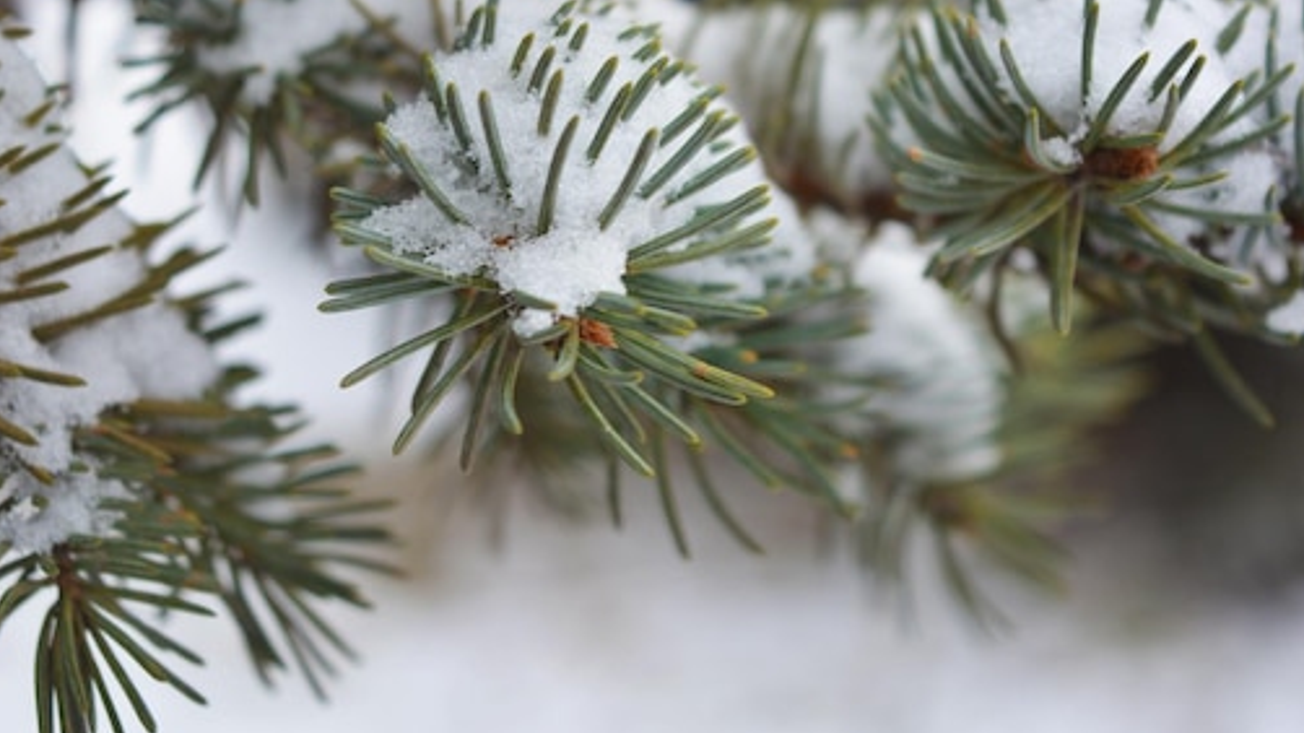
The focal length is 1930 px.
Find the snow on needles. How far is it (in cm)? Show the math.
Position in the image: (572, 167)
Endpoints: (385, 136), (796, 219)
Span in the image = √((796 − 385)² + (219 − 136)²) = 419 px
Actual span ≈ 4.5 cm
Distance = focal length × actual span / span in the image = 1930 × 4.5 / 419 = 20.7 cm
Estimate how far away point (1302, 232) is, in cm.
25.0
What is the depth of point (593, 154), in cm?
20.6
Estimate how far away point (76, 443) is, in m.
0.227
